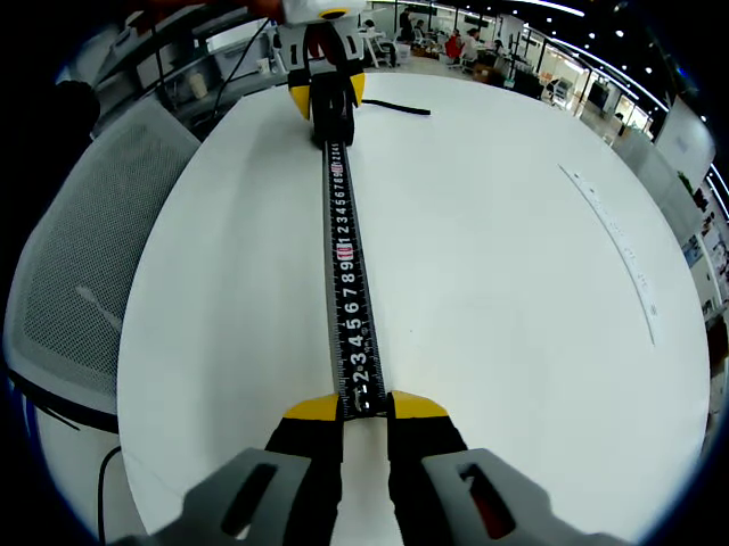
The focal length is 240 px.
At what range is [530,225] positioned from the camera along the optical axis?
0.623 feet

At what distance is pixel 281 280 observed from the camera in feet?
0.538

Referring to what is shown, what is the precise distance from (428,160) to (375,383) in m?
0.225

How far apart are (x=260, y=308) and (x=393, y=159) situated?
19.4 cm

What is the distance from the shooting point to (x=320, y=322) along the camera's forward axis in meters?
0.149

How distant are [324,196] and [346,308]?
11.1 cm

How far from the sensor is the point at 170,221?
0.666 feet

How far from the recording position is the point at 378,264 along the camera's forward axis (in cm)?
16.9

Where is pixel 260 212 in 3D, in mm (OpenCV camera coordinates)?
(-99, -63, 198)

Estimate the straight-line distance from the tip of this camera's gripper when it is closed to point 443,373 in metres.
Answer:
0.042

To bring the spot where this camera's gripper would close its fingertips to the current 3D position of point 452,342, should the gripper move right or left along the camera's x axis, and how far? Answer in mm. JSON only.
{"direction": "right", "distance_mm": 49}

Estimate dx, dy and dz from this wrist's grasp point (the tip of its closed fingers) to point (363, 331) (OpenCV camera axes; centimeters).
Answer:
(-0.7, -3.3, 0.8)

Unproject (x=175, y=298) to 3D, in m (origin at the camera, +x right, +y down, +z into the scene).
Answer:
(-0.165, 0.015, 0.157)

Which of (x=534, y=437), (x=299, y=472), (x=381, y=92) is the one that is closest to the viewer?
(x=299, y=472)

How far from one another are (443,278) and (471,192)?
10.5 centimetres

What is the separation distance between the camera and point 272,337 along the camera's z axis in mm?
144

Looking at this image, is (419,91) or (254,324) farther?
(419,91)

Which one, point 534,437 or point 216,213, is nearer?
point 534,437

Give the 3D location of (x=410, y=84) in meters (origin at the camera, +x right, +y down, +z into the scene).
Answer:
(0.090, -0.429, 0.390)

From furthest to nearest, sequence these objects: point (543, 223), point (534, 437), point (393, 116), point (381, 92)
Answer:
point (381, 92) > point (393, 116) > point (543, 223) > point (534, 437)

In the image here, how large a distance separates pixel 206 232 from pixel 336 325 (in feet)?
0.538

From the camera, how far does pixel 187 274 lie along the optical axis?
168mm

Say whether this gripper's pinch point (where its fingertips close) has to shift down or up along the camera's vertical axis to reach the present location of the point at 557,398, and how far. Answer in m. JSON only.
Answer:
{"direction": "down", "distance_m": 0.022}

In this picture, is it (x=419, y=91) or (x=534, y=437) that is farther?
(x=419, y=91)

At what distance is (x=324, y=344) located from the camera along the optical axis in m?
0.143

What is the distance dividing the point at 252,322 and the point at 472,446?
163mm

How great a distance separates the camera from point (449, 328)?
0.146 meters
